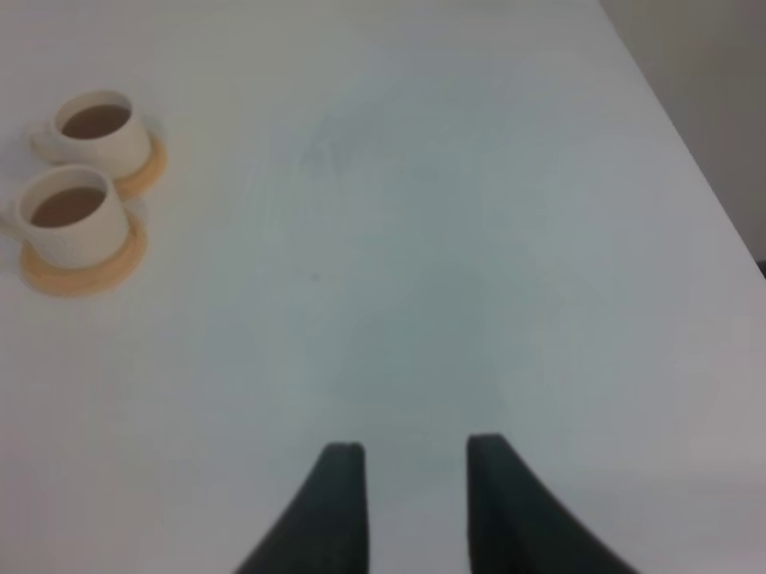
1. Is the gripper to the left of the orange saucer near (84, 273) in the image?
a) No b) Yes
a)
2. Quick check: fingertips to the orange saucer near (84, 273), along the approach axis, how far?
a) 322 mm b) 544 mm
a)
